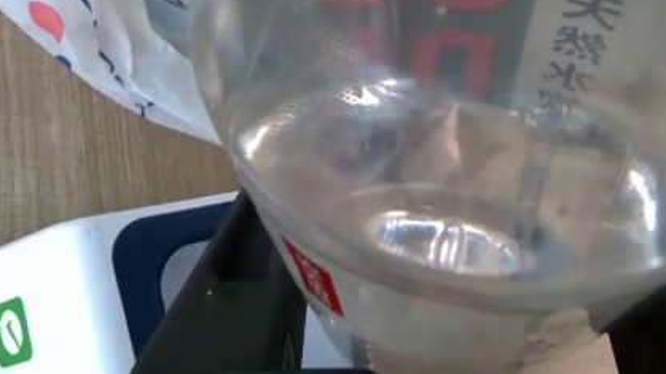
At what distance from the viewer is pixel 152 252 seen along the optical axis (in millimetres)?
163

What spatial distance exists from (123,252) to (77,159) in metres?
0.08

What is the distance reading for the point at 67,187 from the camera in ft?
0.70

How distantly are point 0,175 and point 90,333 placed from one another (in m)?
0.08

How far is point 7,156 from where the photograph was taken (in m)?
0.20

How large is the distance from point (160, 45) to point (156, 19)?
0.175ft

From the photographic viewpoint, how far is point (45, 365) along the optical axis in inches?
6.12

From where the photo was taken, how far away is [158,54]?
20.6 cm

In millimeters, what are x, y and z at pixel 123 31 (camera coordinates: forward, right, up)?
(198, -77, 58)

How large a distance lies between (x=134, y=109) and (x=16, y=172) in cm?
4.6

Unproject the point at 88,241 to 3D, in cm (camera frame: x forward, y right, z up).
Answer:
(15.4, -6.7, -1.4)

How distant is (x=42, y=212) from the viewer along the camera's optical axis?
203mm

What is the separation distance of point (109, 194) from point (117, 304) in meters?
0.09

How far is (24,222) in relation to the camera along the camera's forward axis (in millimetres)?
198

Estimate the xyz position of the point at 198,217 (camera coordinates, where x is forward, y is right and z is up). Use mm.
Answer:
(177, -43, -9)

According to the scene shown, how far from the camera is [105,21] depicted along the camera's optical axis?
191mm

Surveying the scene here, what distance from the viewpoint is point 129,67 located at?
0.652ft
